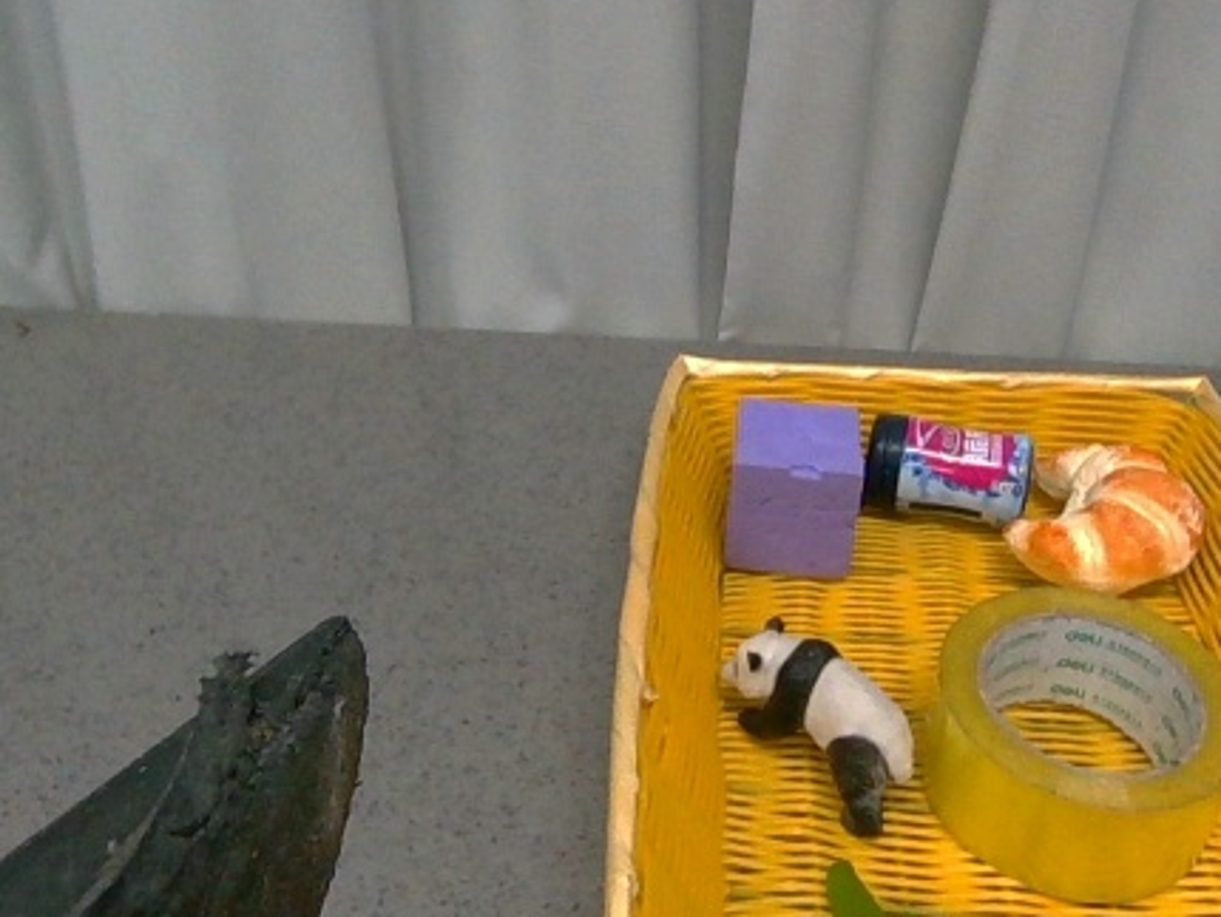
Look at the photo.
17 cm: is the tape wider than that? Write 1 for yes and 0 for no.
0

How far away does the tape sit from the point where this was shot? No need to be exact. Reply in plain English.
Maybe 38 cm.

